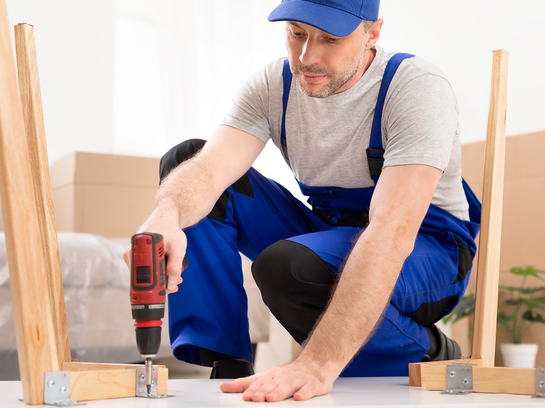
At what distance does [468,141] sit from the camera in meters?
3.07

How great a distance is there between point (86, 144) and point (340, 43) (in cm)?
247

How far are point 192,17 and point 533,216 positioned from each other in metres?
2.24

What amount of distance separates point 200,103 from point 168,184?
2.40 meters

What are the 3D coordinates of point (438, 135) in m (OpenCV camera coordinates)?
(0.32, -0.13, 1.21)

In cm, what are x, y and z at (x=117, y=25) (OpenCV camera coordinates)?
(-91, -105, 368)

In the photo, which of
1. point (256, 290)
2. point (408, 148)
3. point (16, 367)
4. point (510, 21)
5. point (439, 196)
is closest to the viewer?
point (408, 148)

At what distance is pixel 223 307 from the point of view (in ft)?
4.65

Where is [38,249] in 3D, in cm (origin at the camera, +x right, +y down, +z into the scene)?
(-30, 6, 80)

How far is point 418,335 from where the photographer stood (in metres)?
1.37

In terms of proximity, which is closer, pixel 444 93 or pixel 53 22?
pixel 444 93

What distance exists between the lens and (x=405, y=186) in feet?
3.76

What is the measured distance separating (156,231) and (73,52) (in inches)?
105

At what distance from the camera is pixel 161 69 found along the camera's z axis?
3660mm

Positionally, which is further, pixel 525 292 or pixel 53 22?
pixel 53 22

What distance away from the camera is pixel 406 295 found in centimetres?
130

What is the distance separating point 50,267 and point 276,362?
5.07 feet

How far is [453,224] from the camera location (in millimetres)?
1452

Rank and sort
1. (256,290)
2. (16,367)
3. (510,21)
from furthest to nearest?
(510,21), (256,290), (16,367)

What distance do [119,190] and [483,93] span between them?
1791 millimetres

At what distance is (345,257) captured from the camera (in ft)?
4.20

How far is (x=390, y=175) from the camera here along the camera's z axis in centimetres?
118

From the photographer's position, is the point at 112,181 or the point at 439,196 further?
the point at 112,181
